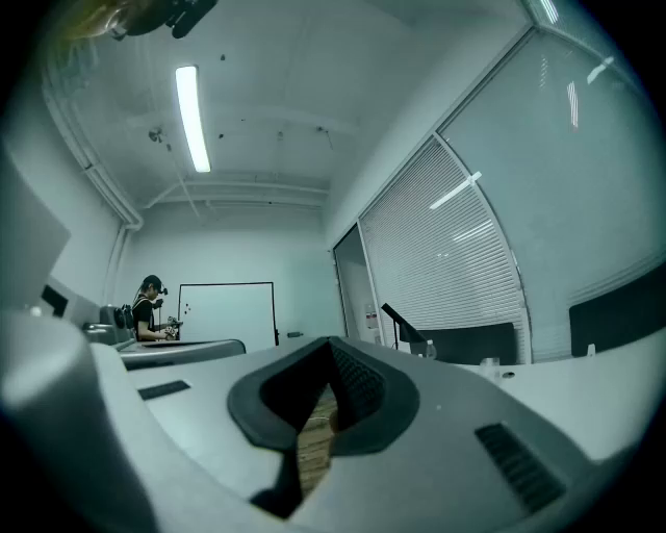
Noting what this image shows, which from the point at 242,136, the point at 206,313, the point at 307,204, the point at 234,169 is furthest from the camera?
the point at 307,204

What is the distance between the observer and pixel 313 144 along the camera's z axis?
6.227ft

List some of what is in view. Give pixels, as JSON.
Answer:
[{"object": "person", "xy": [148, 307]}]

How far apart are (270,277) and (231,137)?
204.2 centimetres

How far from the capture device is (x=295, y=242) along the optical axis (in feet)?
8.364

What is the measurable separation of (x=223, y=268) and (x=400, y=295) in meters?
2.376

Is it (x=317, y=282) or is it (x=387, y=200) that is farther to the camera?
(x=317, y=282)

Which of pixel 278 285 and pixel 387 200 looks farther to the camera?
pixel 278 285

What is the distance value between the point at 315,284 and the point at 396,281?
4.408 feet

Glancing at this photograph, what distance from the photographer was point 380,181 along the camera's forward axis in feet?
4.715

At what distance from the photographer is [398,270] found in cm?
133.2

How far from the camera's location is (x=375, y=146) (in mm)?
1454

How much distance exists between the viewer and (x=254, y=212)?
99.23 inches

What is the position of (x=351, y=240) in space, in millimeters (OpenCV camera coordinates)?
(290, -384, 2520)

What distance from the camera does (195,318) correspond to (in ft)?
4.129

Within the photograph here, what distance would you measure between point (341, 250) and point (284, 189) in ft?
4.795

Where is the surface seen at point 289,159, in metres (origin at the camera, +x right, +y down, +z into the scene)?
(-0.659, -1.587, 2.075)

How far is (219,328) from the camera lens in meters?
1.310
